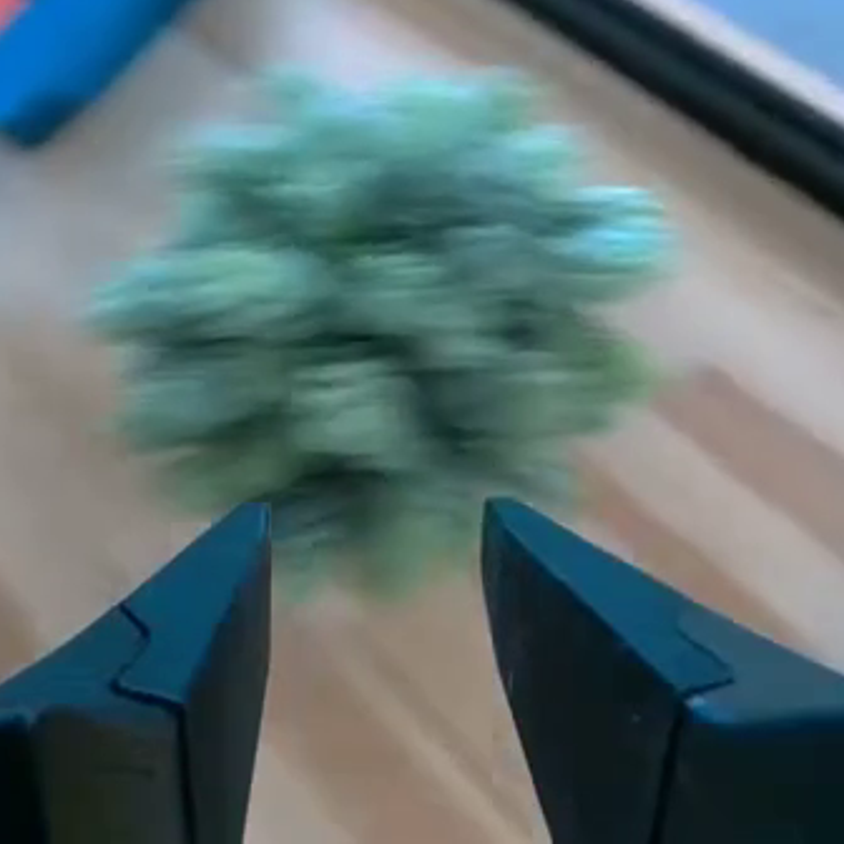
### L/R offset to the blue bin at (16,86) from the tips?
0.134m left, more or less.

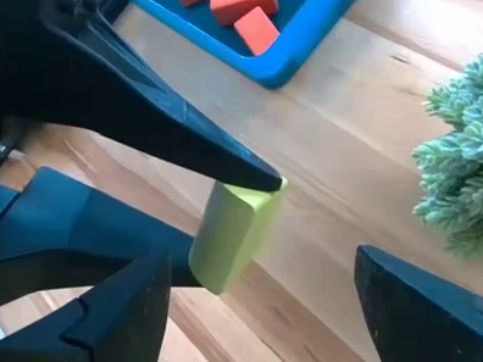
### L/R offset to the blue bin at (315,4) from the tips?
0.058m right, more or less.

